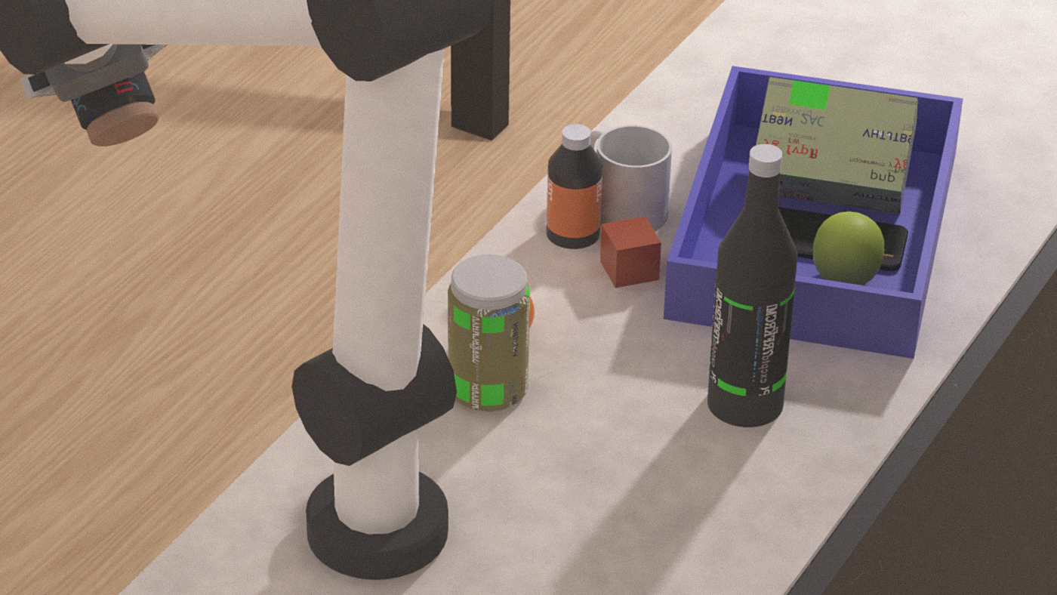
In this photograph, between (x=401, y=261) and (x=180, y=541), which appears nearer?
(x=401, y=261)

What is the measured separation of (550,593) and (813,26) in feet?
3.414

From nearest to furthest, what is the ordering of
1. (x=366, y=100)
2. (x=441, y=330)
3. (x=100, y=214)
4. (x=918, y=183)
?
(x=366, y=100)
(x=441, y=330)
(x=918, y=183)
(x=100, y=214)

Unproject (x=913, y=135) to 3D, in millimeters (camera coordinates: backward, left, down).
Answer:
(-2989, -420, -177)

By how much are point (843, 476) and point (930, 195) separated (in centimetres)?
48.7

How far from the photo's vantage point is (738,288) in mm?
2599

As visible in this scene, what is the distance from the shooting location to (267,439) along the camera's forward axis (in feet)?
12.852

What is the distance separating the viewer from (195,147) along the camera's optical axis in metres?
4.498

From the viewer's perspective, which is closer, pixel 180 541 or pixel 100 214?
pixel 180 541

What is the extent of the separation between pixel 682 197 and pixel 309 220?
1.432 m

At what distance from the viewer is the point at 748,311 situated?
2610mm

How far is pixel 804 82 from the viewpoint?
298.4cm

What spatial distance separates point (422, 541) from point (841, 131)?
0.744 metres

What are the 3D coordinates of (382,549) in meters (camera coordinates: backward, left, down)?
(-2.498, 0.133, 0.230)

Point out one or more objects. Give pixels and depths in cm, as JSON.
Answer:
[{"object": "bottle", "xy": [753, 303], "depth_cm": 260.4}, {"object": "jar", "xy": [489, 331], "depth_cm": 264.2}]

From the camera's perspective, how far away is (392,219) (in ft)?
7.468

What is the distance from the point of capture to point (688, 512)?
2.597 metres

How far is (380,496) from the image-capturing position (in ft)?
8.158
